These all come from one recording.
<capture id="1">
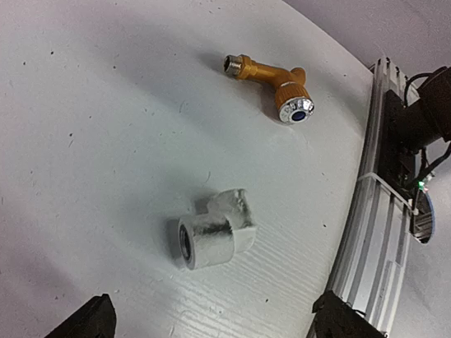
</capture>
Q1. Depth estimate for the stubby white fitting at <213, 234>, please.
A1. 17.8 cm

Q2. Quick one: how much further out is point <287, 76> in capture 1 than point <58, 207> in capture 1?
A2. 11.7 cm

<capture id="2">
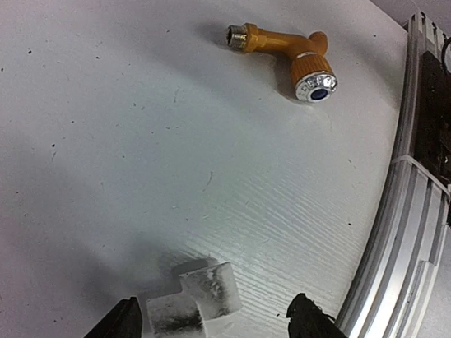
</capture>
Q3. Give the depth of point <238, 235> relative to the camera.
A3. 19.7 cm

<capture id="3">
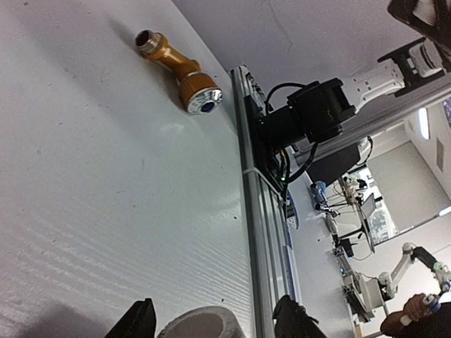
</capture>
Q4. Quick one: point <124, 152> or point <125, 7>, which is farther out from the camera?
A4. point <125, 7>

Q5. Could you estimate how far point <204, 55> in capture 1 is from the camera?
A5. 29.5 cm

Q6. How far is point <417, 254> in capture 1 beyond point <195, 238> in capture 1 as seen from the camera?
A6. 11.8 cm

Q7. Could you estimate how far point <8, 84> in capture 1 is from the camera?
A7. 19.4 cm

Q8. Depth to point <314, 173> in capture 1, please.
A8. 28.6 cm

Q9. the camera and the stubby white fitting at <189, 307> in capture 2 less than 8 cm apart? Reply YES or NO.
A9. NO

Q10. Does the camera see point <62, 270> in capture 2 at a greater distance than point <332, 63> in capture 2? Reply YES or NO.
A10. NO

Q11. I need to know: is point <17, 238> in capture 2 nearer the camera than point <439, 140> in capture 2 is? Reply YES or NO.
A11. YES

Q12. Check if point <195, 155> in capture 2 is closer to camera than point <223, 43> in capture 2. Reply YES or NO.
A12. YES

